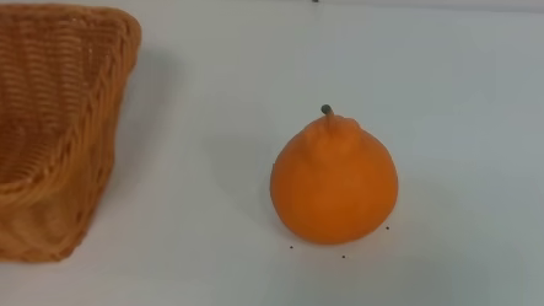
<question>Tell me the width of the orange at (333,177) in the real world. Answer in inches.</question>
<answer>Around 3 inches across.</answer>
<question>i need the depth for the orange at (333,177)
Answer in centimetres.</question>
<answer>Around 47 centimetres.</answer>
